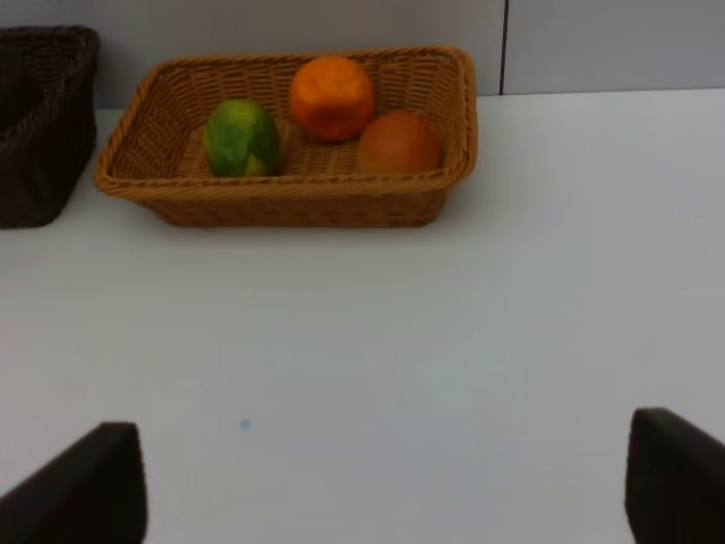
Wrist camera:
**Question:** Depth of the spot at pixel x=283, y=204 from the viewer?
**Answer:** 20.3 in

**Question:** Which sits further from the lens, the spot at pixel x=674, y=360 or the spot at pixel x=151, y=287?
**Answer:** the spot at pixel x=151, y=287

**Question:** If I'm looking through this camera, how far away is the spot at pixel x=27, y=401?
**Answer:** 17.9 in

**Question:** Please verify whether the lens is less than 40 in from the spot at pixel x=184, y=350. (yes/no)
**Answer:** yes

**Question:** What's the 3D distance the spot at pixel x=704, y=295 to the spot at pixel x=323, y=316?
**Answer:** 10.4 in

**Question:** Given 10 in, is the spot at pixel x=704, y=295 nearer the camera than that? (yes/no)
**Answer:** no

